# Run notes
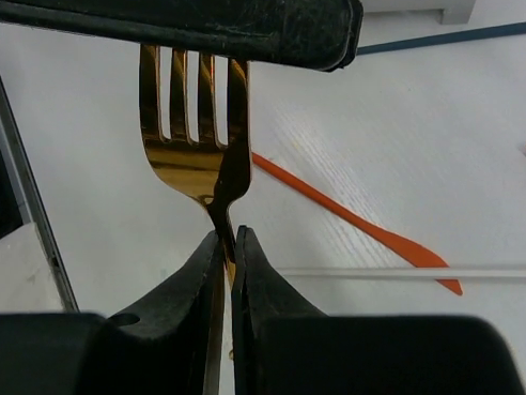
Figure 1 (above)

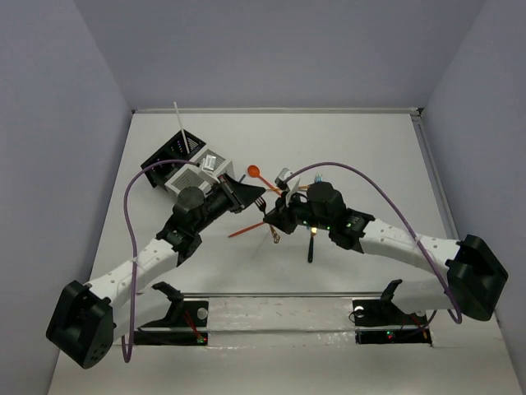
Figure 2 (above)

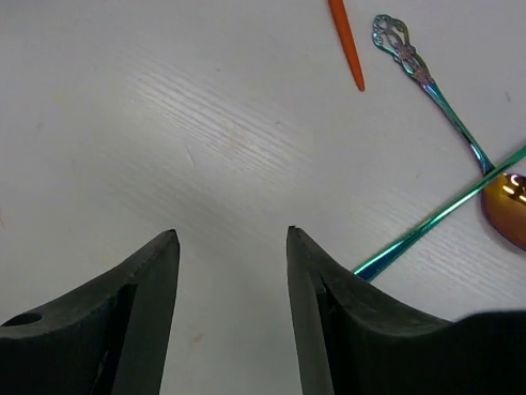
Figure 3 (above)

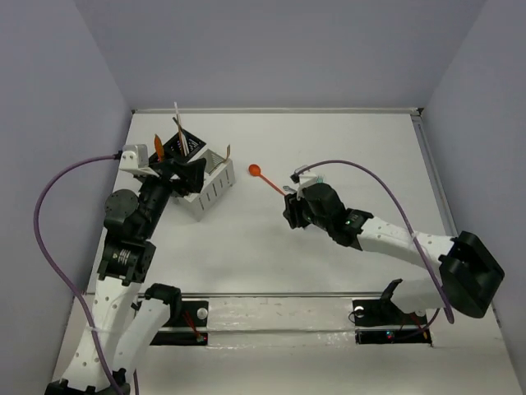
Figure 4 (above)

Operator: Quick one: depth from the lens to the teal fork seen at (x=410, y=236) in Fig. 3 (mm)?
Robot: 241 millimeters
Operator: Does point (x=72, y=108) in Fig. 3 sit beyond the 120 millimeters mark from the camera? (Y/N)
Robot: Y
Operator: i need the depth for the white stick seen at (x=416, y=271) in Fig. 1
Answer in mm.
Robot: 279 millimeters
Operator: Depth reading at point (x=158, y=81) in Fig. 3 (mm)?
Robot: 263 millimeters
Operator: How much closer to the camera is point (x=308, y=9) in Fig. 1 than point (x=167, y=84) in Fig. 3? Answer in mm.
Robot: 187 millimeters
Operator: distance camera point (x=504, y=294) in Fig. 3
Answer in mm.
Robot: 235 millimeters
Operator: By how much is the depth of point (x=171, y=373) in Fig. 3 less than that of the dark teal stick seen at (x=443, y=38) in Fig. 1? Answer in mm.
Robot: 69 millimeters
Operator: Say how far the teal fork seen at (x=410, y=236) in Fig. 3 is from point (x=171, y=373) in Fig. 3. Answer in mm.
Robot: 160 millimeters
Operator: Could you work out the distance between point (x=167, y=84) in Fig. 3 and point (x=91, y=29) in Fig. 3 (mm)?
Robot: 66 millimeters
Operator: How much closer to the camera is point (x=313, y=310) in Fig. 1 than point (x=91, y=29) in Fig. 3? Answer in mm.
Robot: 189 millimeters
